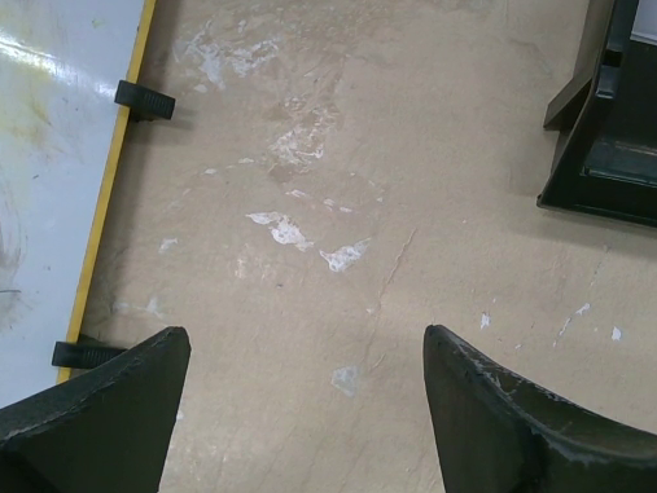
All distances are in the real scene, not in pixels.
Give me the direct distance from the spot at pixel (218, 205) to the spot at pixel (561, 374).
Estimated: 219 millimeters.
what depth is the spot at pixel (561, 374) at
The depth is 275 millimeters.
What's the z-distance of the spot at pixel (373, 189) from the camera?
Somewhere near 295 millimeters.
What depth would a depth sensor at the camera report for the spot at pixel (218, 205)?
Estimated at 305 millimeters.
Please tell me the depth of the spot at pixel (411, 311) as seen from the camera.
Close to 287 millimeters.
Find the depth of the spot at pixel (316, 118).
Roughly 303 millimeters from the viewpoint.
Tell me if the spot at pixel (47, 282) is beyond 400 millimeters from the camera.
no
